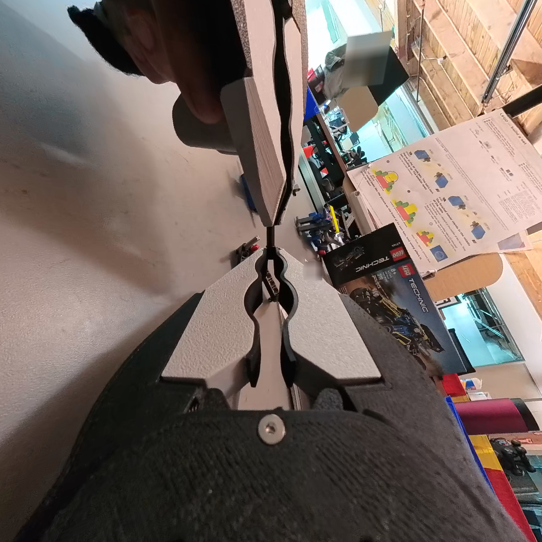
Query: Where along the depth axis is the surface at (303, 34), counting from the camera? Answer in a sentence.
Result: Looking through the camera, the surface at (303, 34) is about 12.9 cm away.
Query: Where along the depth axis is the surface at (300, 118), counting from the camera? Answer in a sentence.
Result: Looking through the camera, the surface at (300, 118) is about 13.2 cm away.
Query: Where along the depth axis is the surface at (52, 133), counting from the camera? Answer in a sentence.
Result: Looking through the camera, the surface at (52, 133) is about 12.2 cm away.
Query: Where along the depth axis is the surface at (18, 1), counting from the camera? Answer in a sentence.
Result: Looking through the camera, the surface at (18, 1) is about 13.5 cm away.
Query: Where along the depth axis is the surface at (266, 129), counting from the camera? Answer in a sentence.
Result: Looking through the camera, the surface at (266, 129) is about 9.8 cm away.
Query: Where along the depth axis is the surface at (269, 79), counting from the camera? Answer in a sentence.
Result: Looking through the camera, the surface at (269, 79) is about 9.7 cm away.
